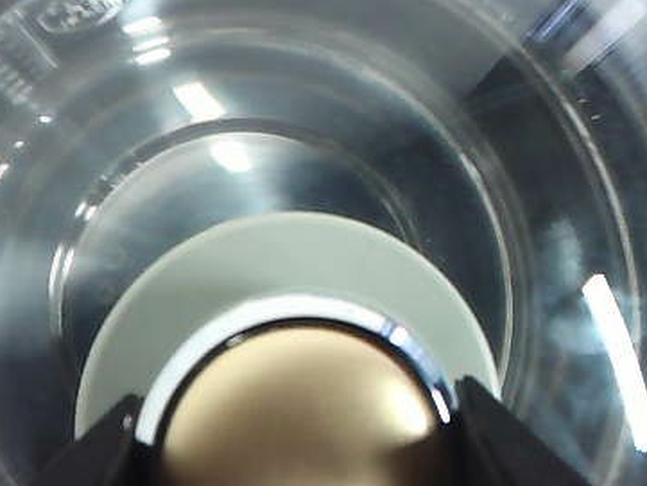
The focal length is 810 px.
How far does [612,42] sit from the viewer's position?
0.634ft

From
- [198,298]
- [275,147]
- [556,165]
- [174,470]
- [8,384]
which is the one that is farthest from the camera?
[275,147]

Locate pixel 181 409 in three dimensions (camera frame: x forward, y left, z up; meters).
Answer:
(0.110, 0.019, -0.022)

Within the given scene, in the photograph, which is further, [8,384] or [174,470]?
[8,384]

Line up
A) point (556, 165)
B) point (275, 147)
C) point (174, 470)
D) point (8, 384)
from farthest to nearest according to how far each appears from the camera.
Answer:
point (275, 147)
point (8, 384)
point (556, 165)
point (174, 470)

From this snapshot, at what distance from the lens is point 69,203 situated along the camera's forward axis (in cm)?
27.2

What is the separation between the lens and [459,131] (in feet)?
0.89

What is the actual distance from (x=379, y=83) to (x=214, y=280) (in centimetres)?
14.5

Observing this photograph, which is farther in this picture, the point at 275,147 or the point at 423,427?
the point at 275,147

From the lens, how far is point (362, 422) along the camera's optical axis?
0.11m

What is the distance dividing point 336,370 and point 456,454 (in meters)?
0.02

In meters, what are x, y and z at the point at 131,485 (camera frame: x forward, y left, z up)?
(0.101, 0.024, -0.030)

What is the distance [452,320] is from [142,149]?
16.5 cm

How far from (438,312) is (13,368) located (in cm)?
17.0

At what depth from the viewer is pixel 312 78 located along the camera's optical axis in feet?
0.89

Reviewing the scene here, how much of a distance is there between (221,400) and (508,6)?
13.7 cm

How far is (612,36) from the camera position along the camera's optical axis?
19.2 centimetres

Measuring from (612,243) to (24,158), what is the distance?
0.17 metres

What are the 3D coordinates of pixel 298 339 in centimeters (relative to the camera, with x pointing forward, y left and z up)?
(11.3, 0.3, -1.3)

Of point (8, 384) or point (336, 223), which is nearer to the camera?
point (336, 223)

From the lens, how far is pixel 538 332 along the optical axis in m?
0.27

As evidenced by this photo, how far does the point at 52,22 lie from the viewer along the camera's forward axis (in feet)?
0.65

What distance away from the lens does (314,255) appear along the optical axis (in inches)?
5.75
